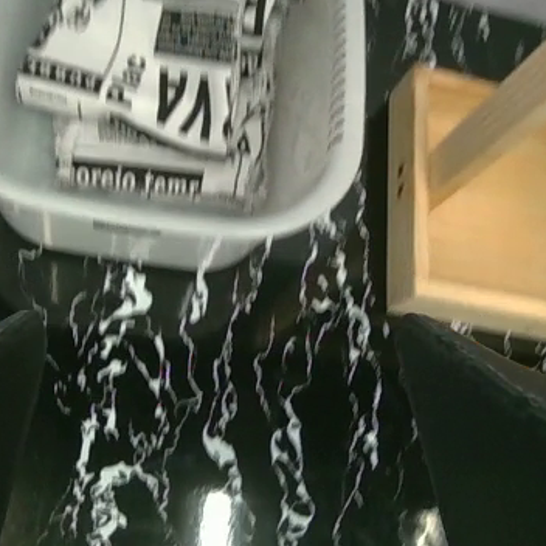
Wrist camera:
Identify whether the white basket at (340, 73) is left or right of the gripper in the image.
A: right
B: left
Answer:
A
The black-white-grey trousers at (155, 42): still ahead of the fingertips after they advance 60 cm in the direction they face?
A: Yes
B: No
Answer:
B
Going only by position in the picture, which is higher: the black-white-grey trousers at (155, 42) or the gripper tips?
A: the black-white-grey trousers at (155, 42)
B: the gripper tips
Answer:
A
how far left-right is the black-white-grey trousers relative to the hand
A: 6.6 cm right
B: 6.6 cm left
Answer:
B
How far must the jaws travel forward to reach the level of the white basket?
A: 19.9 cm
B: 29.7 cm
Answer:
B
